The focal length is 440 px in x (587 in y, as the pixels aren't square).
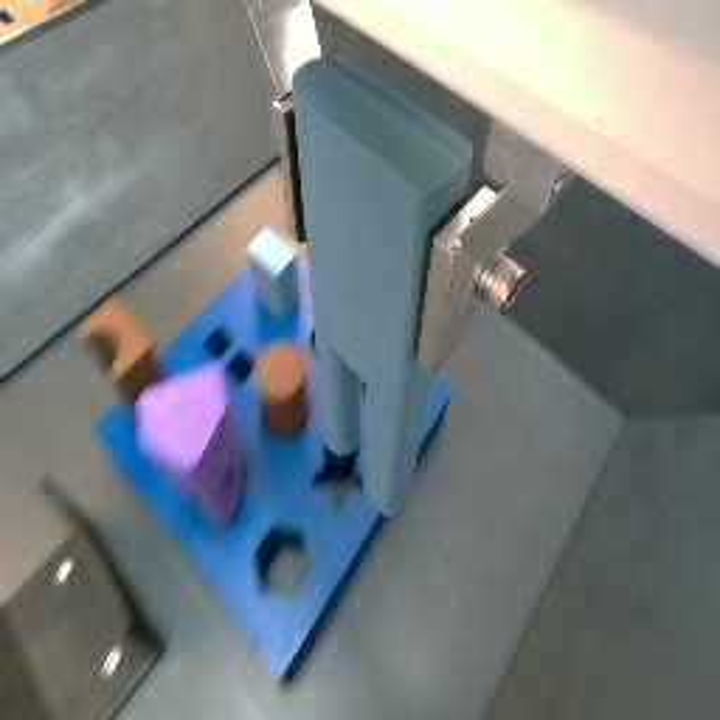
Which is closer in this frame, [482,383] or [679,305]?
[679,305]

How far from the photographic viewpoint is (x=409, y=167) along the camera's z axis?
10.3cm

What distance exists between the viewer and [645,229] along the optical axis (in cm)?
36.9

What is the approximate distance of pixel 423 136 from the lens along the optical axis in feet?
0.35

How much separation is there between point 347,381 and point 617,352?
0.35m

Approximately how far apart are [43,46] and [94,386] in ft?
0.91

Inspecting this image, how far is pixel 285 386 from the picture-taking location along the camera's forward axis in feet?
1.13

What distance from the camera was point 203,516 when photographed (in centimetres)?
35.1

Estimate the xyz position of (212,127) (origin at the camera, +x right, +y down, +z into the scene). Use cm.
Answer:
(-17.9, -22.3, 56.0)

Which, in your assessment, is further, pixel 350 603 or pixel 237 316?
pixel 237 316

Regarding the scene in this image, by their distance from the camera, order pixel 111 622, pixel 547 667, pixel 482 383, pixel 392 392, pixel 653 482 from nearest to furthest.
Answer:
1. pixel 392 392
2. pixel 547 667
3. pixel 111 622
4. pixel 653 482
5. pixel 482 383

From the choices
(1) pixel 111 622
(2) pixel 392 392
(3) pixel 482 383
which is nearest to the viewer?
(2) pixel 392 392

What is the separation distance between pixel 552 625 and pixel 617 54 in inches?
14.42

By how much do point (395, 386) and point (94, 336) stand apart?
247 mm

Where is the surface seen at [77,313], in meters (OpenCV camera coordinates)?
(-0.306, -0.039, 0.486)

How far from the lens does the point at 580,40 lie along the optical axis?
0.210 ft

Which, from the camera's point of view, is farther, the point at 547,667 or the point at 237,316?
the point at 237,316

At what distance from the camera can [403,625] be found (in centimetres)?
36.4

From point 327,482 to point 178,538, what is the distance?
0.12 metres

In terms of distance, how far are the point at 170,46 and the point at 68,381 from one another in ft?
1.05

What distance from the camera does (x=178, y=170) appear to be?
54.0 cm

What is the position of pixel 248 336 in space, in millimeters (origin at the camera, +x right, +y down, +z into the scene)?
(-99, -17, 424)

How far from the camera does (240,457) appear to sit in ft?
1.16
